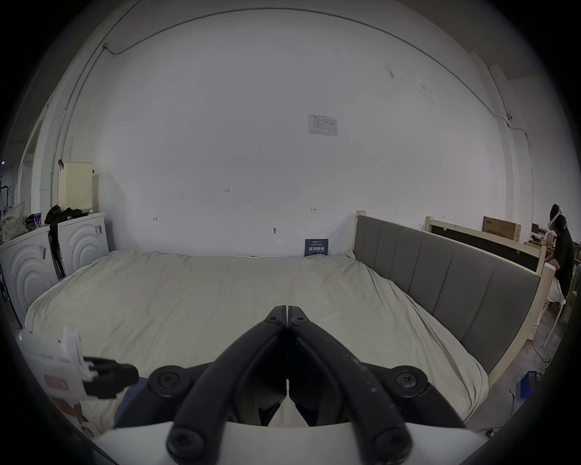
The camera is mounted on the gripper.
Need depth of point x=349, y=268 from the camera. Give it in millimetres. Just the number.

934

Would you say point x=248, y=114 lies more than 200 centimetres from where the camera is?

no

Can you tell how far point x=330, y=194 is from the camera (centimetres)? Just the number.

119.1

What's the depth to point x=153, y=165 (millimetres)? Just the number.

1008

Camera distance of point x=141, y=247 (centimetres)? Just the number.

112.2

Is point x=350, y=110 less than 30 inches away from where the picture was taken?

no

